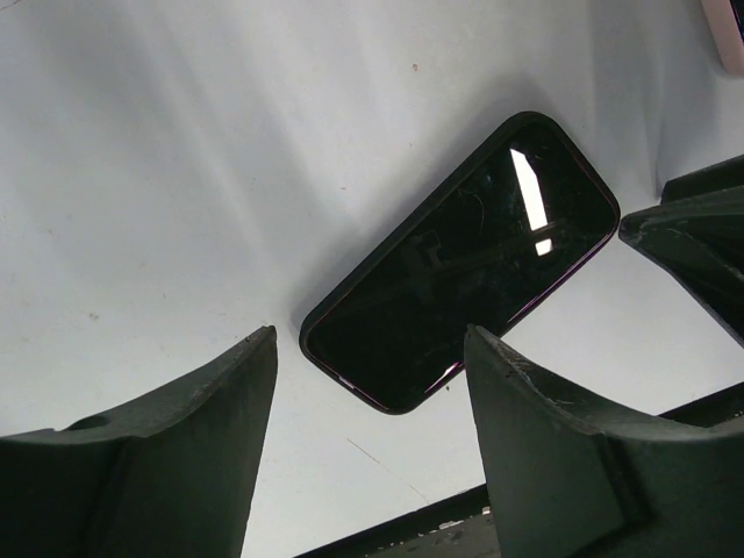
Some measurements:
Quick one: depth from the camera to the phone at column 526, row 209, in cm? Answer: 19.8
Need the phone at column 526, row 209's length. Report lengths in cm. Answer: 15.0
